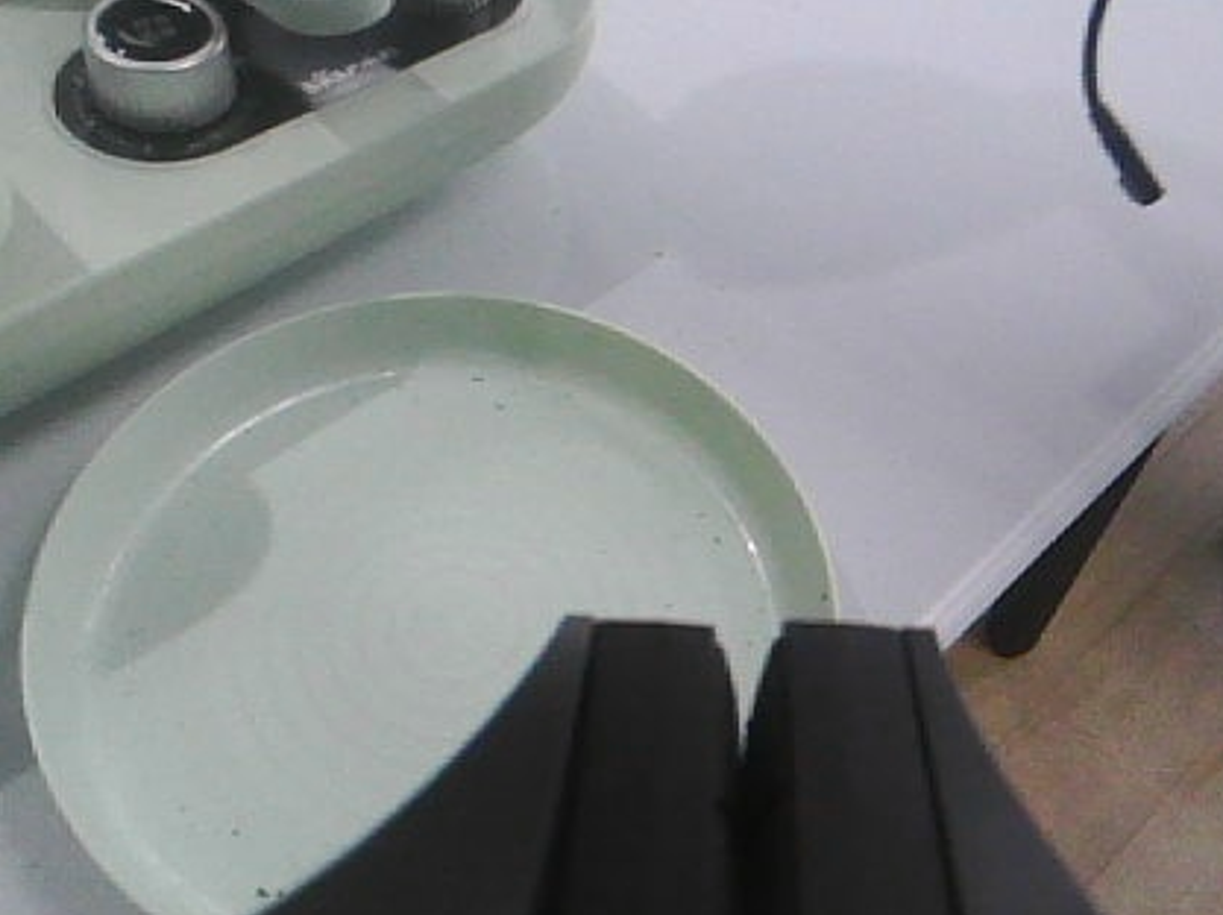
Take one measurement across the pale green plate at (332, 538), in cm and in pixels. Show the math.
Physical size ≈ 18.3 cm
Edges: (29, 725), (737, 412)
Size in pixels = sqrt((737 - 29)^2 + (725 - 412)^2) = 774 px
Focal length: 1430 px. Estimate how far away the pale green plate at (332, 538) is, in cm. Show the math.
Distance = focal length * physical size / size in pixels = 1430 * 18.3 / 774 = 33.8 cm
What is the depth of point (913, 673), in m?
0.104
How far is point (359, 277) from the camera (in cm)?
41.9
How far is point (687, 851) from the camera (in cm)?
8.6
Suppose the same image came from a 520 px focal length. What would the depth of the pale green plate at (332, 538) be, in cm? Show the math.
Distance = focal length * physical size / size in pixels = 520 * 18.3 / 774 = 12.3 cm
